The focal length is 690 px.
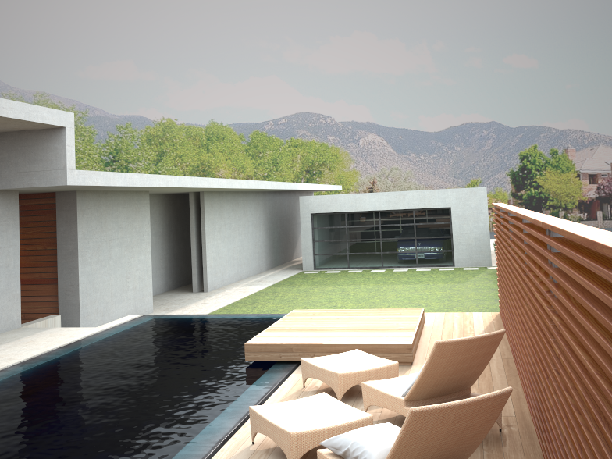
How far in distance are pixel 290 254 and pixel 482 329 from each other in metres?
20.8

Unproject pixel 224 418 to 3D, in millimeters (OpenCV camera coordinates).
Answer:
(-747, 1704, 6505)

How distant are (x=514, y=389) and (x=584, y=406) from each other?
156 inches

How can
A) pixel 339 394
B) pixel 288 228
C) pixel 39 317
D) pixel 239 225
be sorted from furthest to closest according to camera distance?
pixel 288 228 → pixel 239 225 → pixel 39 317 → pixel 339 394

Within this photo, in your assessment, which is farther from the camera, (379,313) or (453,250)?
(453,250)

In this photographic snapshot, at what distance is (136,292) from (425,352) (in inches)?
362

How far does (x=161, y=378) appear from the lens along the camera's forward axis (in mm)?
8055

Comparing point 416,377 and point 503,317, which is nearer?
point 416,377

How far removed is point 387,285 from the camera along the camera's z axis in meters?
20.6

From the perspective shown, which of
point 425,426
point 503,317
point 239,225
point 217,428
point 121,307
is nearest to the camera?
point 425,426

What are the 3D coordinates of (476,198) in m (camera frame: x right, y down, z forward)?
(6.03, -1.11, 24.64)

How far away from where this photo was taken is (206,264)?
20.6 m

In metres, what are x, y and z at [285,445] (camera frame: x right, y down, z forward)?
(-0.15, 1.54, 5.19)

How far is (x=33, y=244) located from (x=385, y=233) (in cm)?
1418

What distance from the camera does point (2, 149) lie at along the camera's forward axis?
1093 centimetres

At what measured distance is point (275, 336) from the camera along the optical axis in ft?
29.1

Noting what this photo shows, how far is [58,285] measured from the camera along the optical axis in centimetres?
1388

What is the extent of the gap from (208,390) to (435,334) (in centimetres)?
368

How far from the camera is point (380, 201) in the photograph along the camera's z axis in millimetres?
25381

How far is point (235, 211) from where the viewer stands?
23354 mm

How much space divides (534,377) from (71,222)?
412 inches

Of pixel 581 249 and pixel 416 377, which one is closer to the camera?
pixel 581 249

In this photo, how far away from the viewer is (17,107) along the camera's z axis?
373 inches
